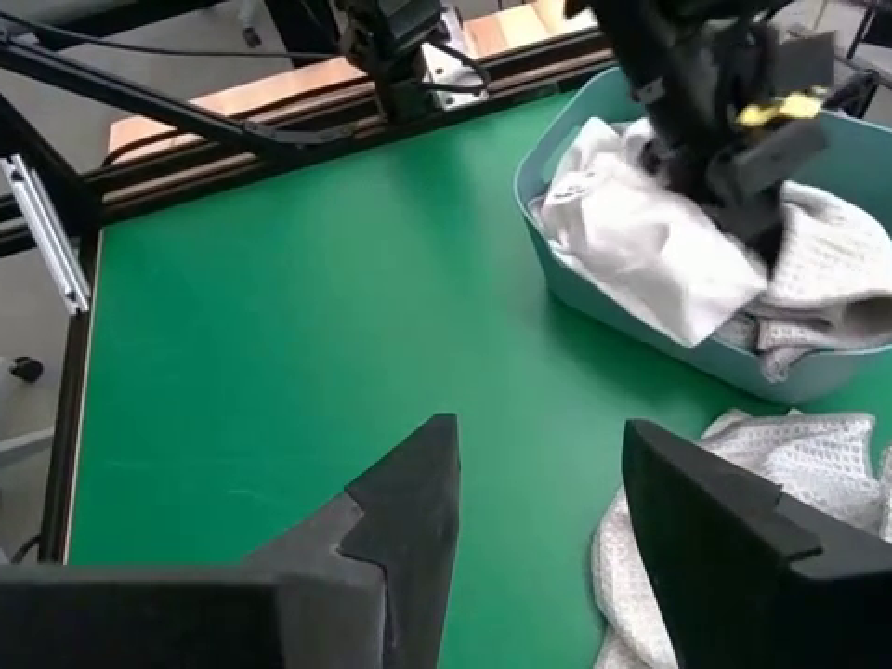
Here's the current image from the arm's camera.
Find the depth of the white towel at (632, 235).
It's roughly 38.8 cm from the lens.
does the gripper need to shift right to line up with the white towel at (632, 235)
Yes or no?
yes
